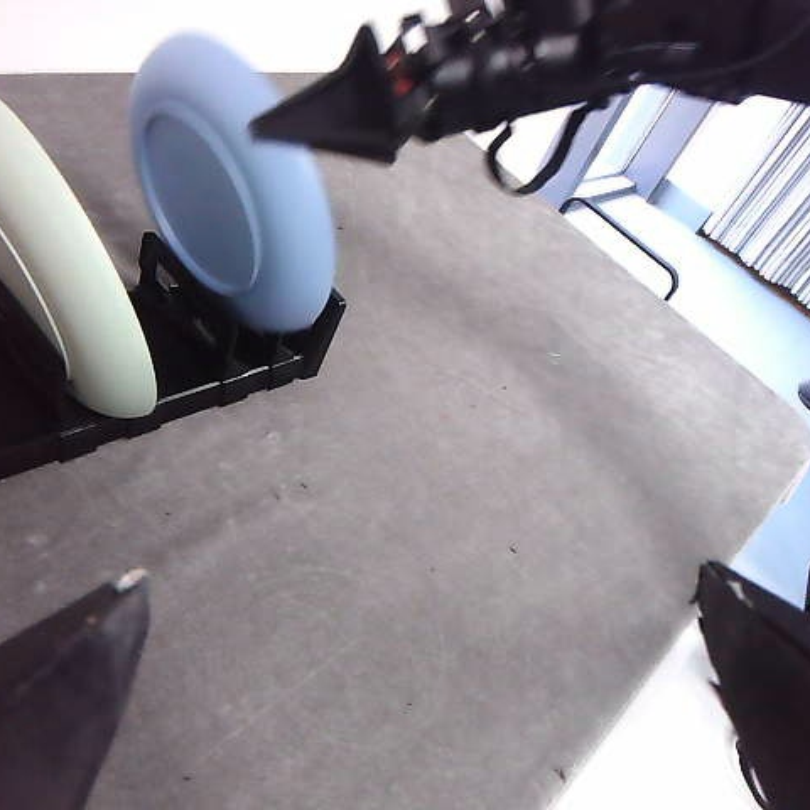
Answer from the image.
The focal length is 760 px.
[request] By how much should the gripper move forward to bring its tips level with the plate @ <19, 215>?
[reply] 26.2 cm
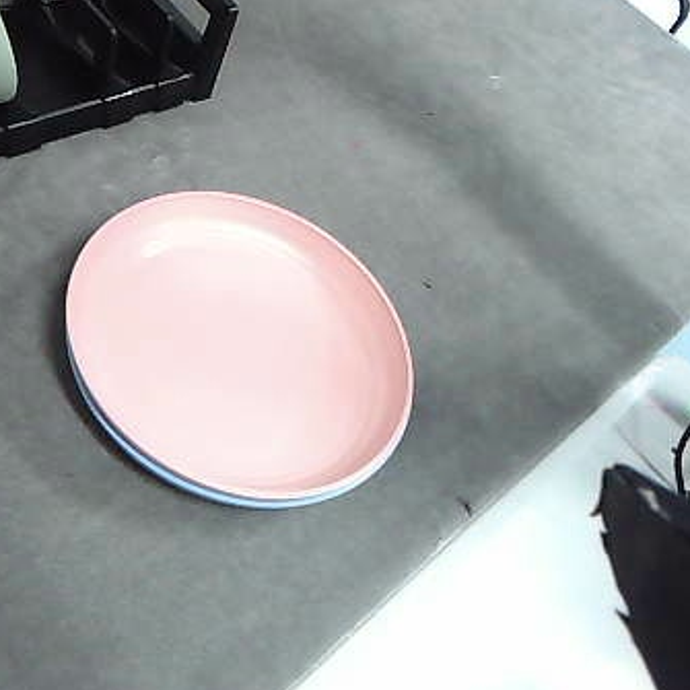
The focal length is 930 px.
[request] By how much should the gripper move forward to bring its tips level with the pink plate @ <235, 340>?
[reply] 39.0 cm
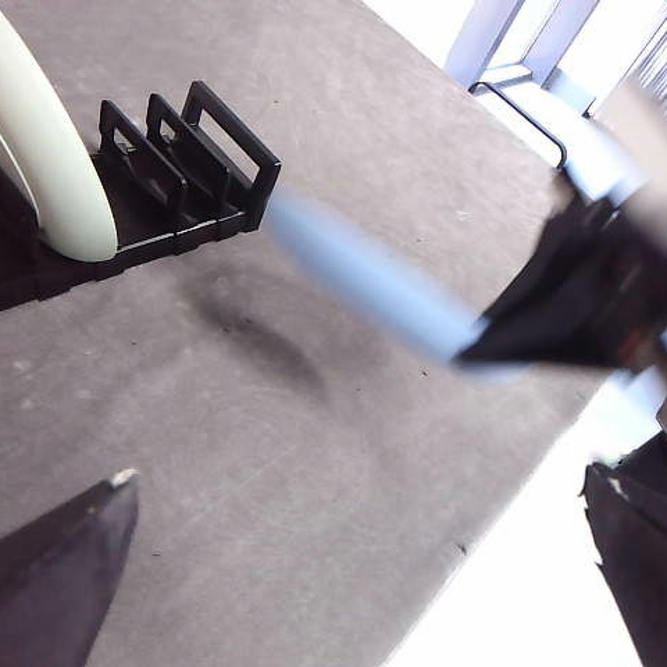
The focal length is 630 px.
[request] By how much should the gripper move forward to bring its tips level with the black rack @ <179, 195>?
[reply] 40.7 cm
